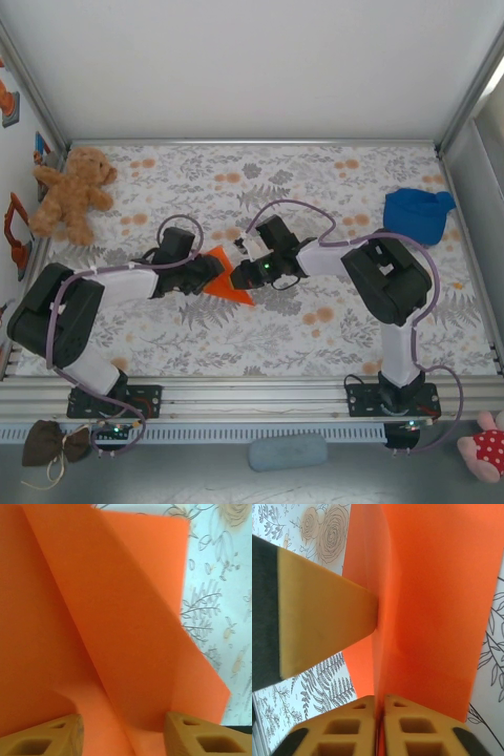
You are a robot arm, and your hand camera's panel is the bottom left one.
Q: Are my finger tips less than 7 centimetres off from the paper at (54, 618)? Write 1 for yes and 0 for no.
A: 1
